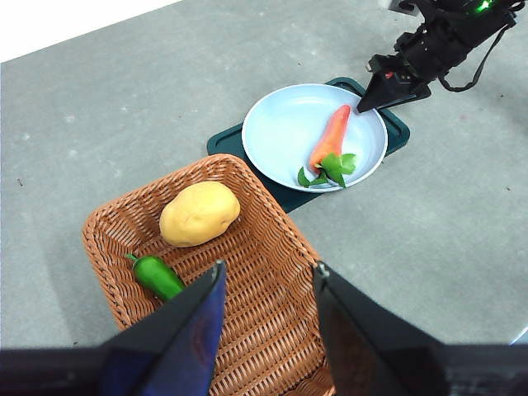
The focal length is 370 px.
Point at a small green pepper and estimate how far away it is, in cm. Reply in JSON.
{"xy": [157, 275], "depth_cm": 39.4}
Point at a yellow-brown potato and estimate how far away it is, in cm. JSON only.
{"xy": [199, 214], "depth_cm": 40.5}
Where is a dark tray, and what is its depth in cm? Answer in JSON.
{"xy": [396, 131], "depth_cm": 56.3}
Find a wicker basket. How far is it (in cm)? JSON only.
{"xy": [273, 271], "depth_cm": 43.3}
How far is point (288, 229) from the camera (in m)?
0.402
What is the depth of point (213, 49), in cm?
68.1
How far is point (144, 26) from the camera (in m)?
0.720
